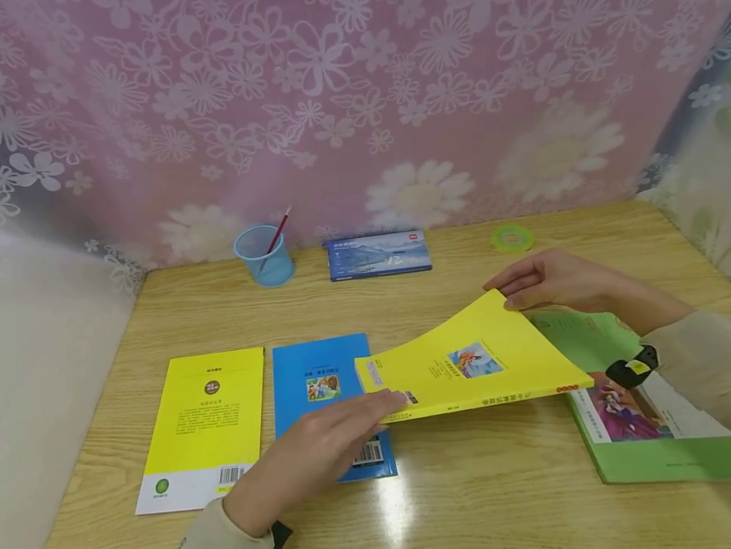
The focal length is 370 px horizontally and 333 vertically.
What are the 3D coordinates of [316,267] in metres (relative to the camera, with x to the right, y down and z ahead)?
(-0.095, -0.016, 0.698)

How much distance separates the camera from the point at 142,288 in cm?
72.1

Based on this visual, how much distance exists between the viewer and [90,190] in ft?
1.762

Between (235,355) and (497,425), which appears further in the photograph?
(235,355)

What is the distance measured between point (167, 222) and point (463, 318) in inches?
21.14

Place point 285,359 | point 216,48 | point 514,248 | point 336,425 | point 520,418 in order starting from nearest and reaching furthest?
point 336,425 → point 216,48 → point 520,418 → point 285,359 → point 514,248

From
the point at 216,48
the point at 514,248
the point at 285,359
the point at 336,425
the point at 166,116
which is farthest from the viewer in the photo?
the point at 514,248

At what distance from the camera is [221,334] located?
0.618 metres

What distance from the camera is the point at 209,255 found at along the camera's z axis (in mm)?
725

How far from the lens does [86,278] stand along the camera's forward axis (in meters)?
0.543

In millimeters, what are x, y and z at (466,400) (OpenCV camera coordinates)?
(106, 149, 402)

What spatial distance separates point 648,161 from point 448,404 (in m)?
0.579

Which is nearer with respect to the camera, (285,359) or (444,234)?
(285,359)

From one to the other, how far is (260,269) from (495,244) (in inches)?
17.05

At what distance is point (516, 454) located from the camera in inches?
18.51

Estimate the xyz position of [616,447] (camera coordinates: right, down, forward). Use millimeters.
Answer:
(283, 218, 447)

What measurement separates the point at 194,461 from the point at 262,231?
425 millimetres

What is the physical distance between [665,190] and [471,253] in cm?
33.9

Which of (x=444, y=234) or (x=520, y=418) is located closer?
(x=520, y=418)

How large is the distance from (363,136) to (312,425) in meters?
0.417

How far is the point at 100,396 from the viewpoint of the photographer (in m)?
0.567

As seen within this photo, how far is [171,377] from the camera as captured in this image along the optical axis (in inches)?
22.52

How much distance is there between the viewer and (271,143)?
516 millimetres
